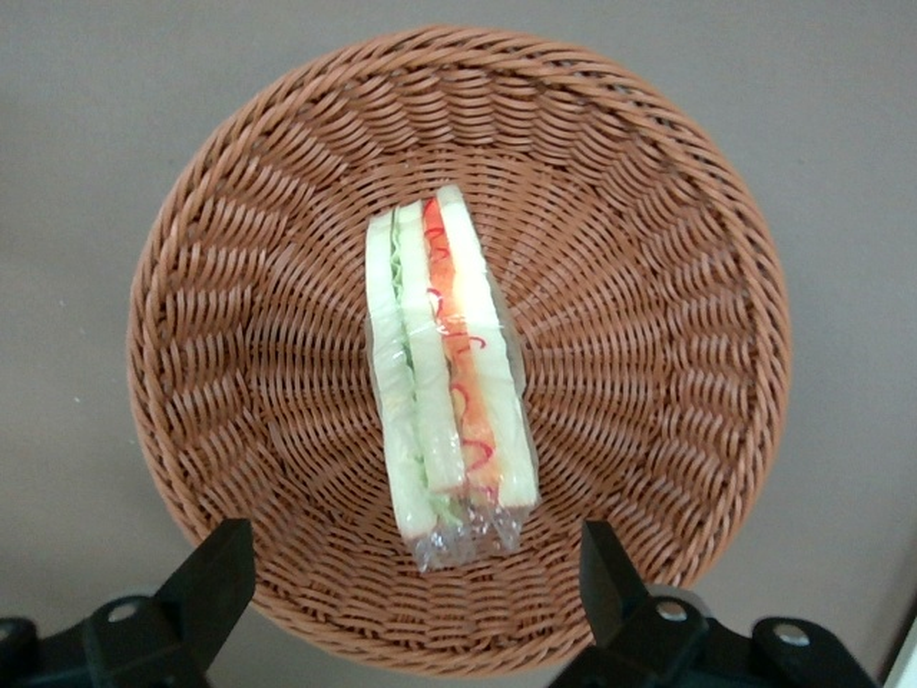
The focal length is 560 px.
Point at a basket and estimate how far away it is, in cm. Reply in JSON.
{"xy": [245, 258], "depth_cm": 26.6}
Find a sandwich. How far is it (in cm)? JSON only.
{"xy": [446, 379], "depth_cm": 19.5}
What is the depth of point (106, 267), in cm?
29.0
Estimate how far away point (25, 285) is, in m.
0.292
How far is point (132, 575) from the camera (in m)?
0.320
